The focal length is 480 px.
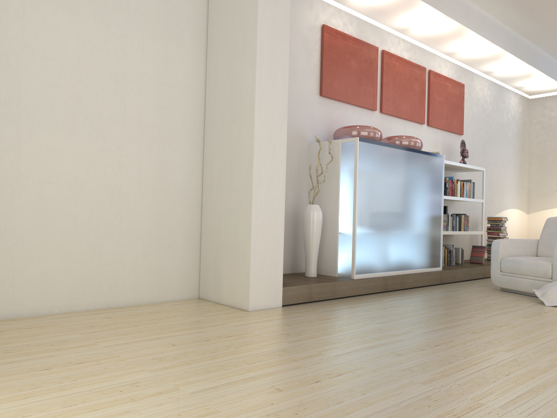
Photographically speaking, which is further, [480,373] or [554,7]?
[554,7]

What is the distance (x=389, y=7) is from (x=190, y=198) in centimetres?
336

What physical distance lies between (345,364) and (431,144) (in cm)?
511

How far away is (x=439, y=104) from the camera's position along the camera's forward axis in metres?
7.00

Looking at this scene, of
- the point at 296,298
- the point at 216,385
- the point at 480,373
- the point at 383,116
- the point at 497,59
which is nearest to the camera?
the point at 216,385

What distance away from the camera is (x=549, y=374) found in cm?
241

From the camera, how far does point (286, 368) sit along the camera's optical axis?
7.84 ft

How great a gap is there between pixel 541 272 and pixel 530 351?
237 cm

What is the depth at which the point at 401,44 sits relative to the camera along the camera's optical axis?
6.42 meters

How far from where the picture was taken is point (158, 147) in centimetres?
406

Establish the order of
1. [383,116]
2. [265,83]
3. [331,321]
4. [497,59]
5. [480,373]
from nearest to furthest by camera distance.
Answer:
[480,373], [331,321], [265,83], [383,116], [497,59]

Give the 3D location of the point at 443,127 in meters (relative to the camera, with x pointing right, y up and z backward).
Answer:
(2.42, 1.19, -7.08)

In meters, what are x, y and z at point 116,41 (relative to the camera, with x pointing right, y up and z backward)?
(-1.28, 1.32, -3.81)

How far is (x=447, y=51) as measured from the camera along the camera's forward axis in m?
7.05

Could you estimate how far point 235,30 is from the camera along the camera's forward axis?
4057 mm

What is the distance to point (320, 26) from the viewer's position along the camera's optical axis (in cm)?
536

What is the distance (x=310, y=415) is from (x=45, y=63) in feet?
9.94

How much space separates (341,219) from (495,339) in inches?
80.6

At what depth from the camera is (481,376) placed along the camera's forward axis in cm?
235

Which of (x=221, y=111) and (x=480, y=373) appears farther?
(x=221, y=111)

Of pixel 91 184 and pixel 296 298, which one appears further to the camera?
pixel 296 298

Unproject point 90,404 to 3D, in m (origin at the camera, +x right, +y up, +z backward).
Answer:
(-0.73, -0.76, -1.87)

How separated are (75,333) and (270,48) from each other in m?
2.57
